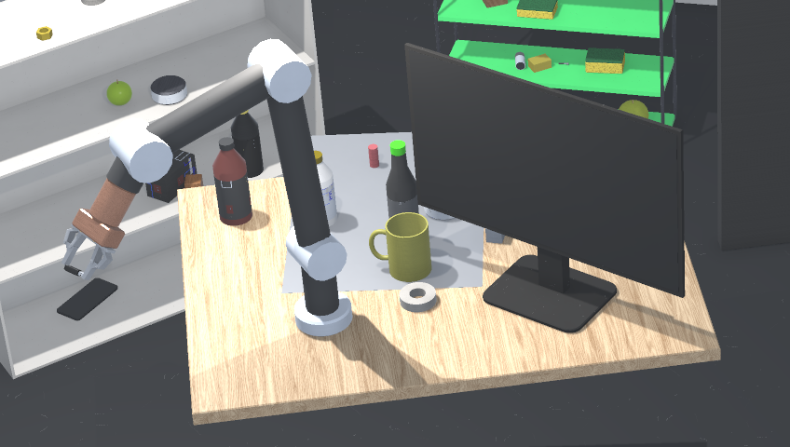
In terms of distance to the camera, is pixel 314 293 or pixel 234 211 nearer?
pixel 314 293

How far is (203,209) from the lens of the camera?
17.706ft

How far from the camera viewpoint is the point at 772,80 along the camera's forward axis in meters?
6.354

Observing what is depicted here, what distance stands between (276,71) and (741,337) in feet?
6.760

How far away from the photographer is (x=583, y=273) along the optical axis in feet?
16.774

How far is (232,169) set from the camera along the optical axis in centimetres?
526.9

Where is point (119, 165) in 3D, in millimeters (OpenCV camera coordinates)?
(-485, -103, 4659)

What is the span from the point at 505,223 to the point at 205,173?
5.503 feet

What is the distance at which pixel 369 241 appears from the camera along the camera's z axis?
5.153m

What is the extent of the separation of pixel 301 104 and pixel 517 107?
0.408 meters

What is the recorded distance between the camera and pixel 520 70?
7028mm

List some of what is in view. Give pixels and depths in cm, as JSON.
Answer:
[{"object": "mug", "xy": [405, 247], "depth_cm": 509.8}]

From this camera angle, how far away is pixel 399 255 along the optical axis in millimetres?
5115

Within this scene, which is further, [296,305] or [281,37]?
[281,37]

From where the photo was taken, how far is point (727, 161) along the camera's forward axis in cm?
647.8

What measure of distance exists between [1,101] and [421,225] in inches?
61.94

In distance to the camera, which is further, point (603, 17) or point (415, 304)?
point (603, 17)

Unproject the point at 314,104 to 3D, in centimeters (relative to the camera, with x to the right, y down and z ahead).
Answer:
(-19.9, -29.3, 652.6)
